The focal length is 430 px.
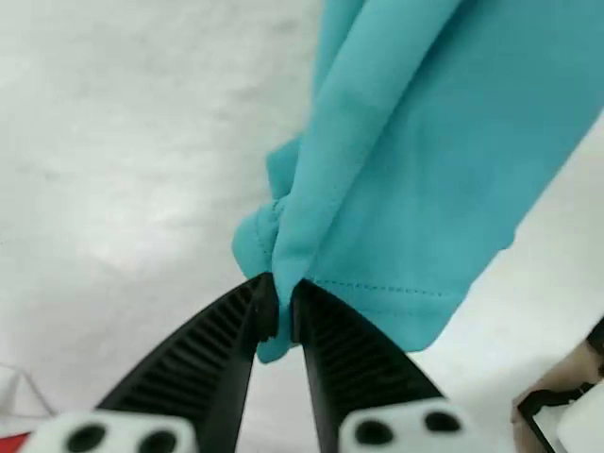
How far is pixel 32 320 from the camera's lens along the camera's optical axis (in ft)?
0.590

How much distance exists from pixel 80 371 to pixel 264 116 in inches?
5.67

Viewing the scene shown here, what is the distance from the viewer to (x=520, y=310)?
0.647ft

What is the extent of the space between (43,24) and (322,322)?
0.122 meters

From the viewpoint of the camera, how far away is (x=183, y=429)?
0.238ft

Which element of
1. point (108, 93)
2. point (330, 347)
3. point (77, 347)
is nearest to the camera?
point (330, 347)

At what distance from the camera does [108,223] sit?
0.162m

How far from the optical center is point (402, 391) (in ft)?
0.275

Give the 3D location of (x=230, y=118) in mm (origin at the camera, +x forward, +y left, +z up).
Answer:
(147, 24, 37)

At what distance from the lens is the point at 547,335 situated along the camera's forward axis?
0.206 meters

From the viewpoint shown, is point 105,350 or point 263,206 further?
point 105,350

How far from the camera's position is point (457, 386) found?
218 mm

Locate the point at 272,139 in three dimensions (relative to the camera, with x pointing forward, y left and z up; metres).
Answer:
(0.152, 0.010, 0.031)

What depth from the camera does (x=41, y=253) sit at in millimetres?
166

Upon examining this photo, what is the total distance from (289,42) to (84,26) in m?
0.063

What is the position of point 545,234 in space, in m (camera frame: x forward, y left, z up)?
(0.179, -0.102, -0.003)

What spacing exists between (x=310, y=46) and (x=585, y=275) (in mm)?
156

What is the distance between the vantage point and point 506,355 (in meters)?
0.210

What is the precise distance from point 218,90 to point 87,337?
0.122m

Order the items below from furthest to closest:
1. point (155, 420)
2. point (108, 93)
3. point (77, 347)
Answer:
point (77, 347) > point (108, 93) > point (155, 420)

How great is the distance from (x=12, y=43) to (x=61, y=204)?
55 mm

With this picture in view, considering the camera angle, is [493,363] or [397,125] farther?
[493,363]
